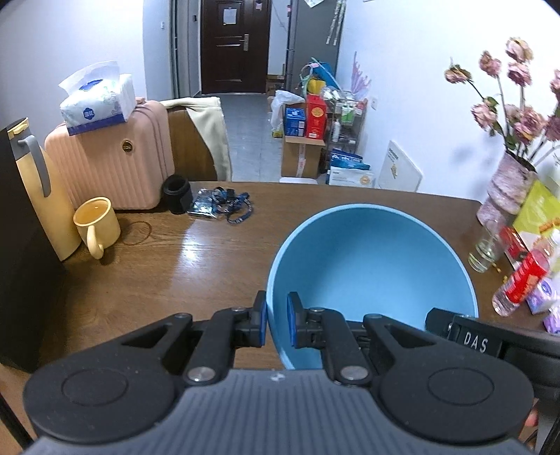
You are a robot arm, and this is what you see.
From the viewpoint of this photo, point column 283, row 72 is 399.8 centimeters away.
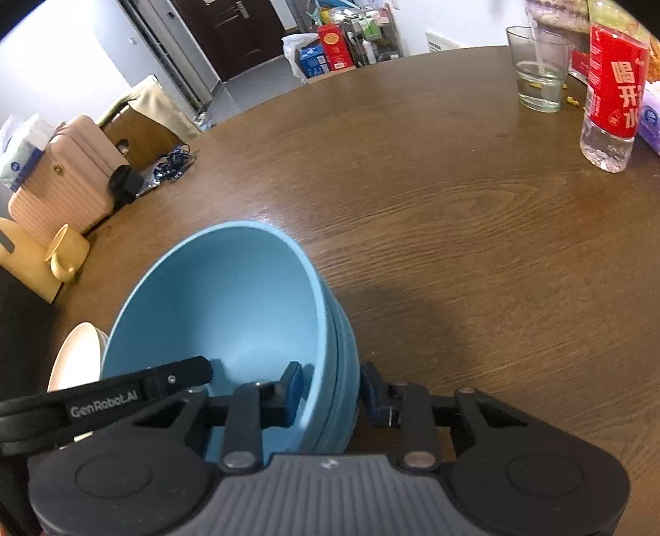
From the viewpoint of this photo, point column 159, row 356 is 16.9 centimeters away.
